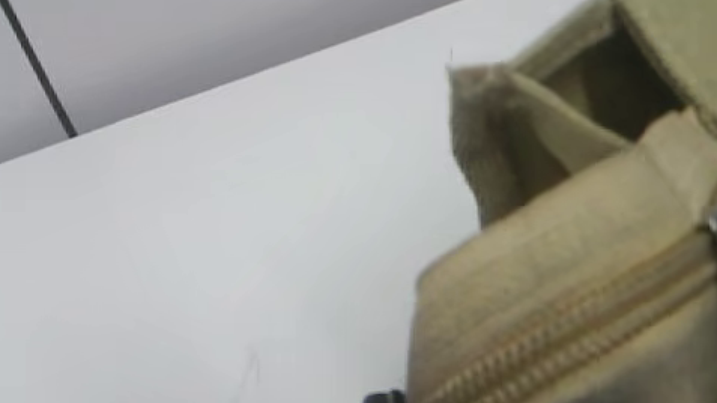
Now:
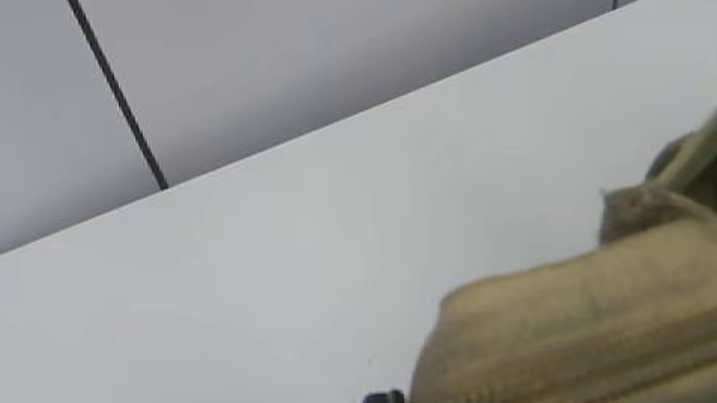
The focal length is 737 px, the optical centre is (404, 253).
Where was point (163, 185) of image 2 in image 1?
[70, 132]
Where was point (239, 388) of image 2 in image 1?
[141, 337]
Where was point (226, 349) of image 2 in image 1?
[129, 298]
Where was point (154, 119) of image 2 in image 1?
[59, 63]
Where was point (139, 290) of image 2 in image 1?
[38, 239]
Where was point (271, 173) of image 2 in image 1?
[185, 123]
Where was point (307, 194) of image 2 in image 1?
[221, 145]
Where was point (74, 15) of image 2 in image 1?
out of view
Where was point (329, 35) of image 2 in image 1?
out of view
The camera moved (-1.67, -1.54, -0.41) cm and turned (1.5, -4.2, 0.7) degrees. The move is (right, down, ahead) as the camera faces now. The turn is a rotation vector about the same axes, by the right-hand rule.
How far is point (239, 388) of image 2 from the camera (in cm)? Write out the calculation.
Match in image 1: (141, 337)
Lens distortion: small
Corrected for the turn = (141, 337) rotated by (-1.5, 4.2, -0.7) degrees = (201, 357)
Shift in x = 201 − 239 = -38 px
Pixels from centre = 201 − 404 = -203 px
Depth = (focal length × move right − pixels from centre × move ahead) / shift = (737 × (-1.67) − (-203) × (-0.41)) / (-38) = (-1230.79 − 83.23) / (-38) = -1314.02 / (-38) = 34.6 cm
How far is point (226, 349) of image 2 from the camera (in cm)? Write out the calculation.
Match in image 1: (129, 298)
Lens distortion: small
Corrected for the turn = (129, 298) rotated by (-1.5, 4.2, -0.7) degrees = (189, 319)
Shift in x = 189 − 226 = -37 px
Pixels from centre = 189 − 404 = -215 px
Depth = (focal length × move right − pixels from centre × move ahead) / shift = (737 × (-1.67) − (-215) × (-0.41)) / (-37) = (-1230.79 − 88.15) / (-37) = -1318.94 / (-37) = 35.6 cm
